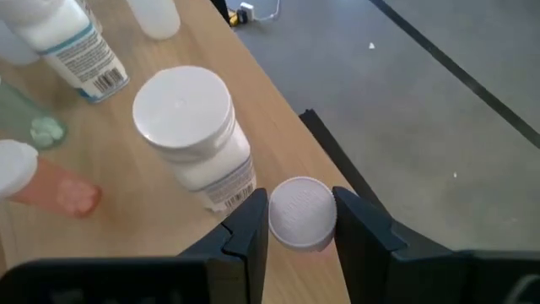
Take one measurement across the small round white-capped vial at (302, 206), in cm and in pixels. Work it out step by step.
Real size: about 2.6 cm
Opposite edges: (302, 176), (302, 251)
Size in the image = 251 - 176 = 75 px
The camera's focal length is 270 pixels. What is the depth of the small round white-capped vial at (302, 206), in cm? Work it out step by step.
Distance from the camera = focal length * real size / size in the image = 270 * 2.6 / 75 = 9.4 cm
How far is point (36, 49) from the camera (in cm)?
15.8
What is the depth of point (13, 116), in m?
0.162
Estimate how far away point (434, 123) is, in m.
1.332
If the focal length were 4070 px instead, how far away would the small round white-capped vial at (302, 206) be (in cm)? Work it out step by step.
Distance from the camera = focal length * real size / size in the image = 4070 * 2.6 / 75 = 141.1 cm
